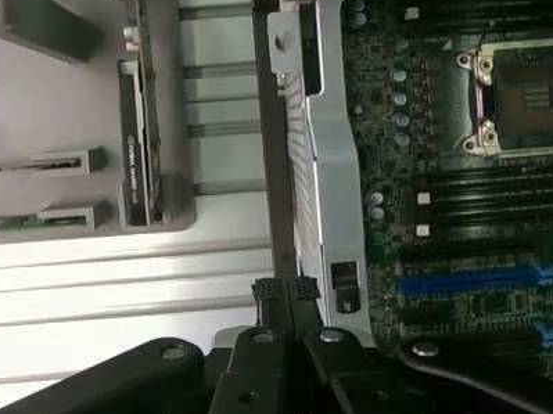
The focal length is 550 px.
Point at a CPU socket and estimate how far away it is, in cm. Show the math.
Position in the image: (535, 87)
Endpoints: (527, 40), (535, 153)
Apparent size = √((535 - 527)² + (153 - 40)²) = 113 px
Physical size ≈ 7.4 cm
Depth = focal length × physical size / apparent size = 550 × 7.4 / 113 = 36.0 cm
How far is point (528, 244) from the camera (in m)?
0.36
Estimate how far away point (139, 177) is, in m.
0.29
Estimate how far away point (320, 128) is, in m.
0.21
